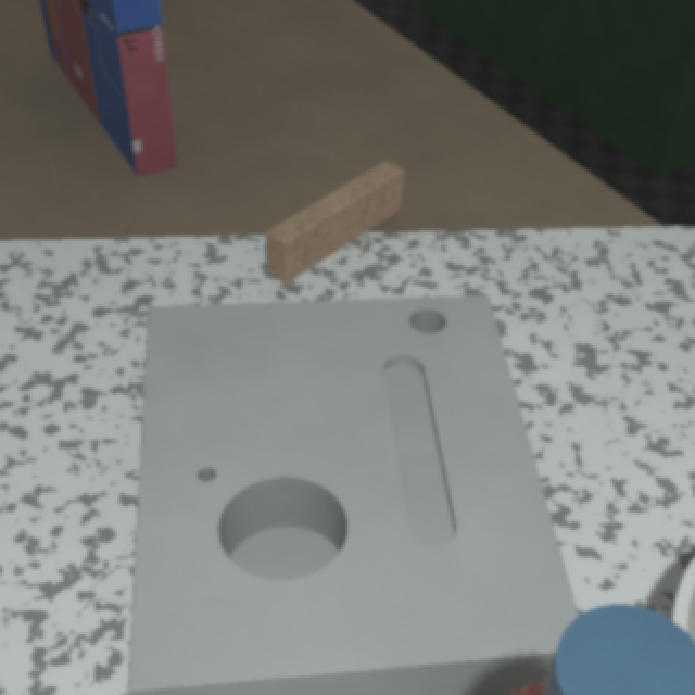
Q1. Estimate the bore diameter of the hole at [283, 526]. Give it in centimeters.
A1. Approx. 4.7 cm

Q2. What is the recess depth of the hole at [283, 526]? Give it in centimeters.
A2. Approx. 3.1 cm

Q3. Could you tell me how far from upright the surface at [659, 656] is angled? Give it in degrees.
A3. Approx. 90°

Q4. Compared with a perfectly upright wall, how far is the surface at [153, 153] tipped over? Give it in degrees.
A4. Approx. 0°

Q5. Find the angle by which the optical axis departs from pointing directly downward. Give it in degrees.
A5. Approx. 47°

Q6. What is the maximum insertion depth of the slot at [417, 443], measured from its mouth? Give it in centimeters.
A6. Approx. 0.5 cm

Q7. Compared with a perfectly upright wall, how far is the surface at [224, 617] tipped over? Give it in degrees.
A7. Approx. 90°

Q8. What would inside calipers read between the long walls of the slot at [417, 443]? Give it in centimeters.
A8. Approx. 1.8 cm

